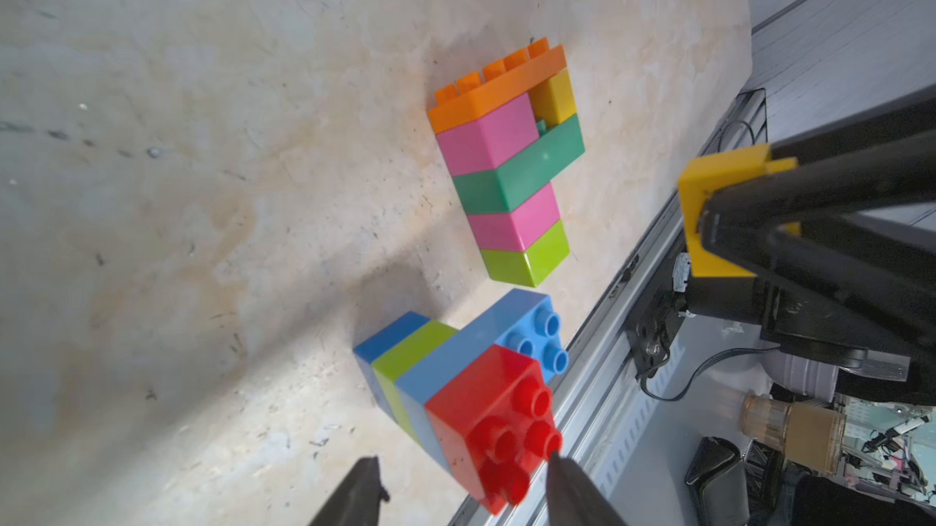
Operator: Relative to my gripper, is the long orange studded plastic brick on the left or the right? Tell me briefly.
Robot: Should be right.
Operator: What is the depth gap between the gripper fingertips and the long orange studded plastic brick, along the approach direction only? No need to be exact. Tell me briefly.
Robot: Around 9 cm to go.
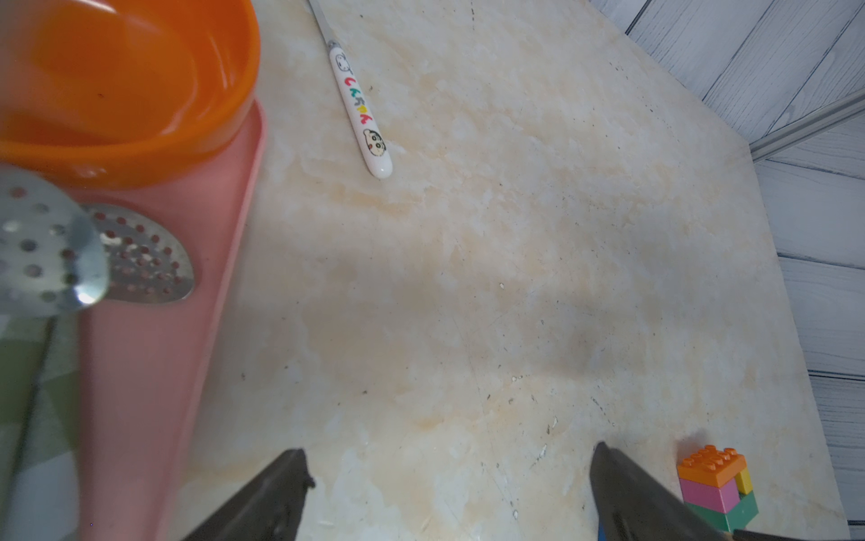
Operator: Relative to my gripper, is the pink tray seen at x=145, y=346 on the left or the right? Tell me briefly.
Robot: Should be left.
Operator: What is the depth gap between the gripper fingertips and the pink tray, along the approach direction only? No need to be exact. Tell me briefly.
Robot: Around 4 cm to go.
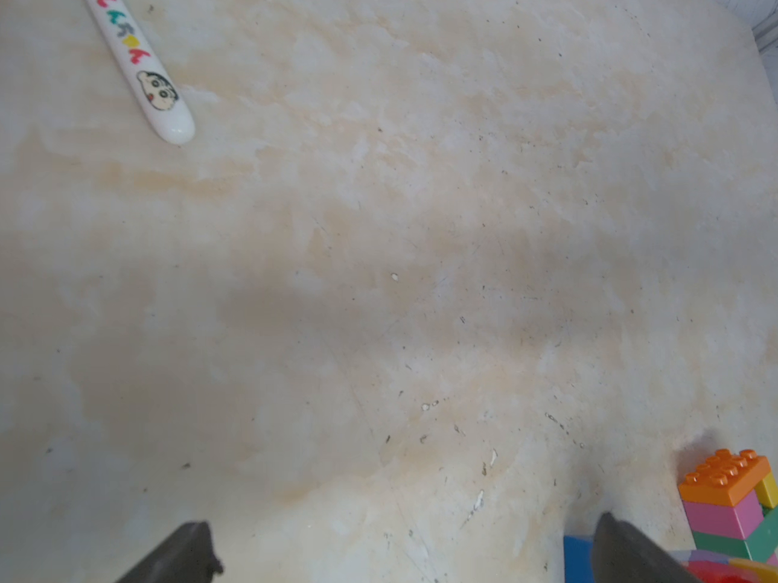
Operator: Relative to my gripper, is the long orange lego brick seen at x=728, y=475 on the left or the right? Tell me briefly.
Robot: Should be right.
Operator: What is the depth gap between the gripper fingertips and the long orange lego brick seen at x=728, y=475, along the approach direction only? No need to be exact. Tell me briefly.
Robot: Around 13 cm to go.
